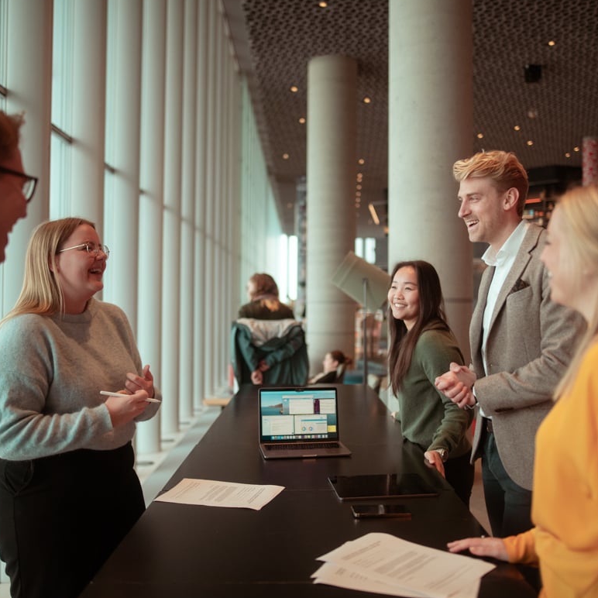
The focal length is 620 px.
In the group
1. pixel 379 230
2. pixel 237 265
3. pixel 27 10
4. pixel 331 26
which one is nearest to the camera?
pixel 27 10

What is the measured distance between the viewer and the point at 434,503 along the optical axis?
5.59ft

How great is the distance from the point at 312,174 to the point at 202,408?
4424 millimetres

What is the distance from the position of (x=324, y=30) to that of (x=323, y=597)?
9.18m

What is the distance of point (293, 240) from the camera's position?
106 ft

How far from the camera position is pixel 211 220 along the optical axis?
30.6 ft

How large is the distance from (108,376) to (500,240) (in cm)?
137

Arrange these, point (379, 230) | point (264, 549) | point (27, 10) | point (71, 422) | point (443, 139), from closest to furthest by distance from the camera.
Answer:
point (264, 549) < point (71, 422) < point (27, 10) < point (443, 139) < point (379, 230)

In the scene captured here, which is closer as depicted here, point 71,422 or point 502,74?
point 71,422

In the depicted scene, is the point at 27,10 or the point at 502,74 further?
the point at 502,74

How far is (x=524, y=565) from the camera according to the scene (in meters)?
1.31

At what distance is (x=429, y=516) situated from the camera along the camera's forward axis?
62.8 inches

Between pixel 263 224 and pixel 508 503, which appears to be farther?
pixel 263 224

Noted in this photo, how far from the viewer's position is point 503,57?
9.71 meters

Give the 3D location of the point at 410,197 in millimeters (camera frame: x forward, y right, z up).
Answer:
(4936, 890, 809)

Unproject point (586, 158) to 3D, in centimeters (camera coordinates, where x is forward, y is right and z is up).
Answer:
(1414, 660, 323)

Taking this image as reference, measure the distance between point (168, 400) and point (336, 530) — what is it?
17.9 ft

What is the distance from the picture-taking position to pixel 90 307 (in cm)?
208

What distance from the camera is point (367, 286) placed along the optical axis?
20.3ft

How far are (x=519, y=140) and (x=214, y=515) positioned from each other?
592 inches

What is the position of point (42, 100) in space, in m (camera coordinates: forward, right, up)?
(2.94, -1.22, 0.95)

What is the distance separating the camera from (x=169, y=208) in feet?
22.1

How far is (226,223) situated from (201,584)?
10055 mm
